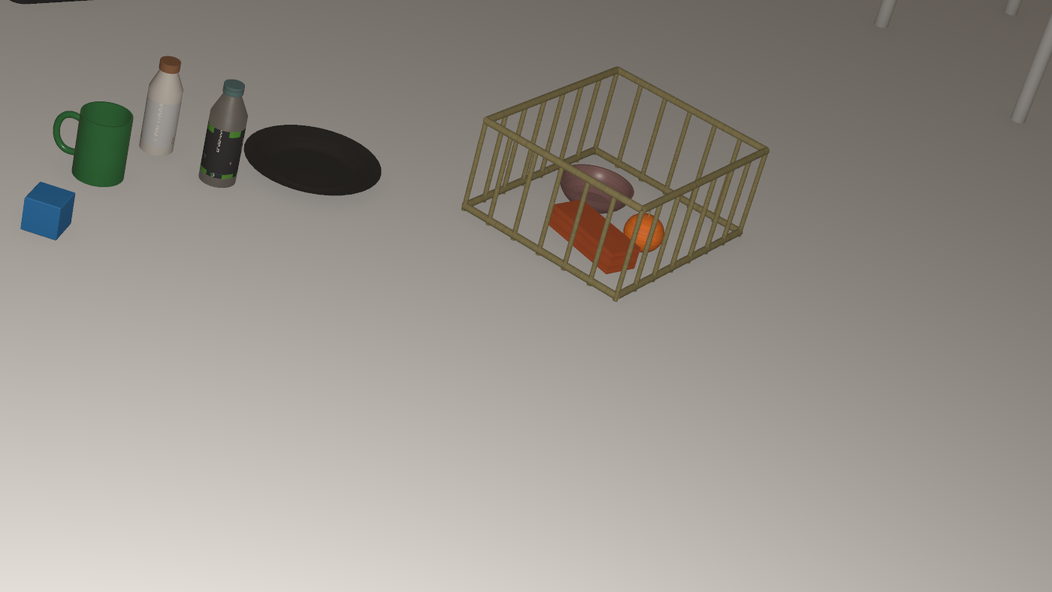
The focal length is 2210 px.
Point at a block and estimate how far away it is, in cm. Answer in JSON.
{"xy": [47, 210], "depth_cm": 294.2}
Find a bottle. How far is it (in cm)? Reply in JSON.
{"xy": [225, 137], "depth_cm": 314.0}
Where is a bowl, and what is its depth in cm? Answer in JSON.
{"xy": [594, 195], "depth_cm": 342.5}
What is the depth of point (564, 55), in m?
3.849
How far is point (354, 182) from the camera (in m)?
3.271
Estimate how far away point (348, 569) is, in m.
2.523
